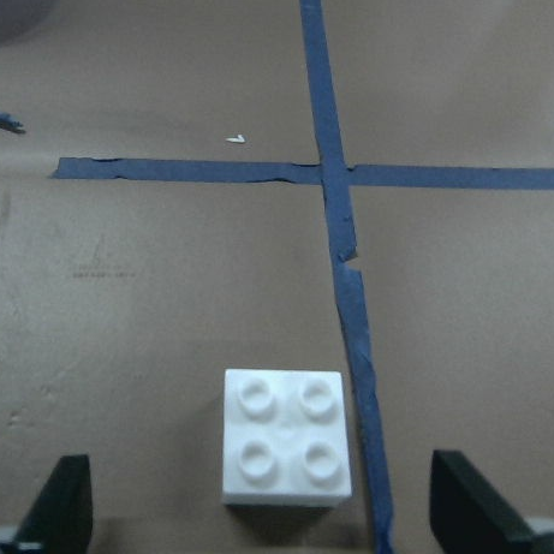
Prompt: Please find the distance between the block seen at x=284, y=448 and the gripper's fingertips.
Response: 24 millimeters

